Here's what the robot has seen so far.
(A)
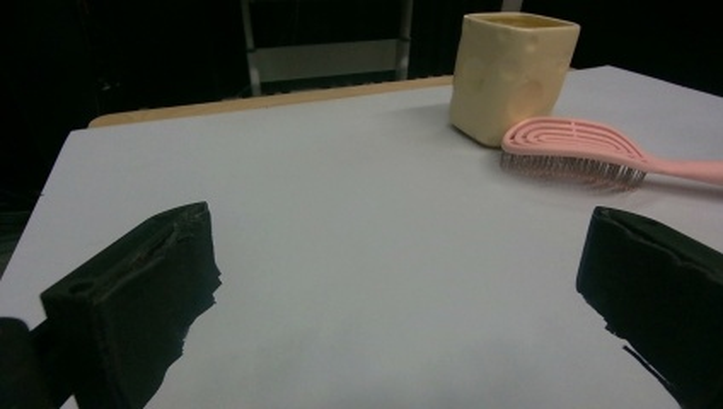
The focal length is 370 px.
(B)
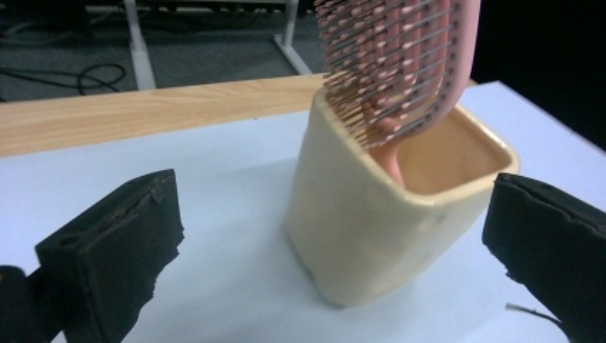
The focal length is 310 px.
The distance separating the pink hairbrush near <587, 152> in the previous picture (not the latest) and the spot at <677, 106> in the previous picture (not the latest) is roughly thirty-one centimetres.
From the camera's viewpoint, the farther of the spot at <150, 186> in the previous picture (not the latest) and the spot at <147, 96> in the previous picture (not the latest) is the spot at <147, 96> in the previous picture (not the latest).
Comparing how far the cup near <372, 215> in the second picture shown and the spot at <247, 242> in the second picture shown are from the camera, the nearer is the cup near <372, 215> in the second picture shown.
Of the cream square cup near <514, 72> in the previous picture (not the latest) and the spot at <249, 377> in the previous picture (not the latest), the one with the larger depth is the cream square cup near <514, 72> in the previous picture (not the latest).
